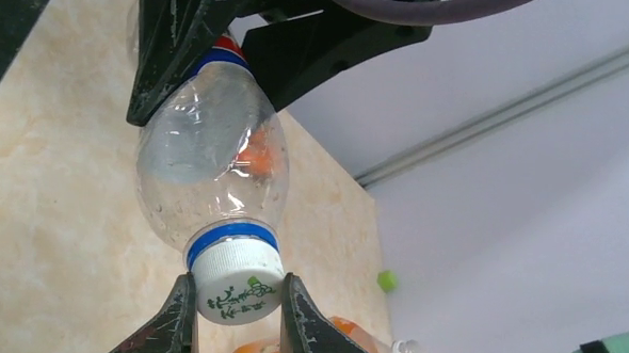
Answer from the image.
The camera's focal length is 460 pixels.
When it comes to actual width, the wider of the white cap seen at (237,268) and the bottle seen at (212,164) is the bottle.
Looking at the image, the bottle is positioned relative to the white cap seen at (237,268) in this vertical direction: up.
Answer: to be horizontally centred in the photo, the bottle moves right.
